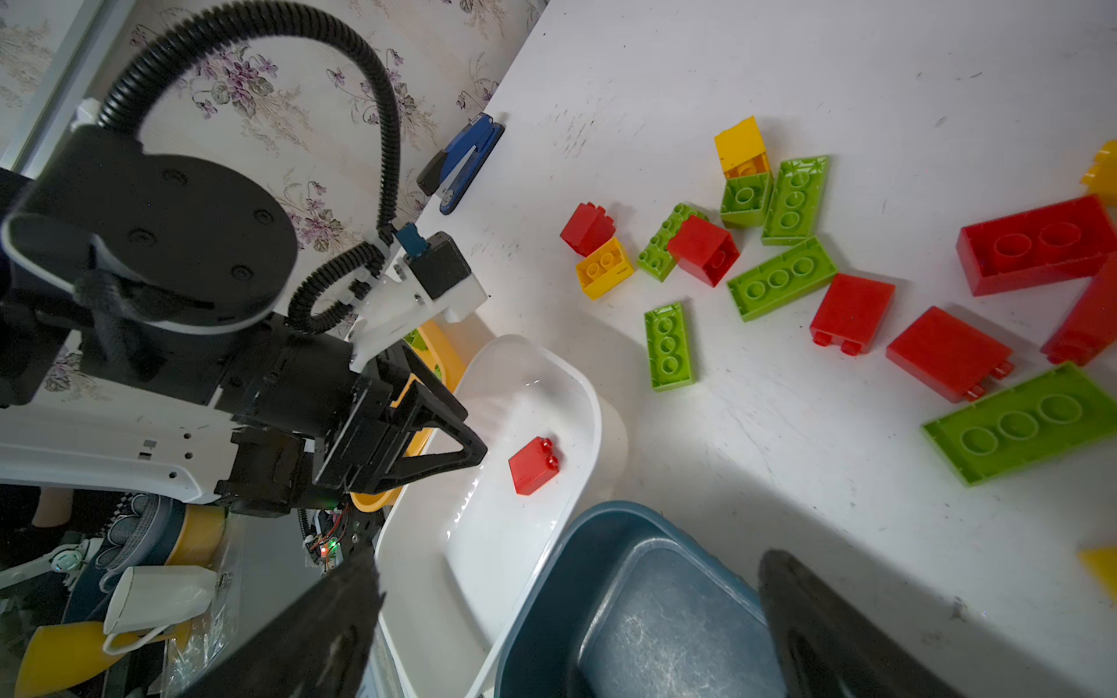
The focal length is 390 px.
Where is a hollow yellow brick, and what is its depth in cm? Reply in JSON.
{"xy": [603, 270], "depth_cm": 36.9}
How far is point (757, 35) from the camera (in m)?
0.375
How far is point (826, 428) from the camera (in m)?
0.239
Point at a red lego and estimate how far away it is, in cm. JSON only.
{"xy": [940, 350], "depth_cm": 20.8}
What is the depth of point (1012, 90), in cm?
24.0
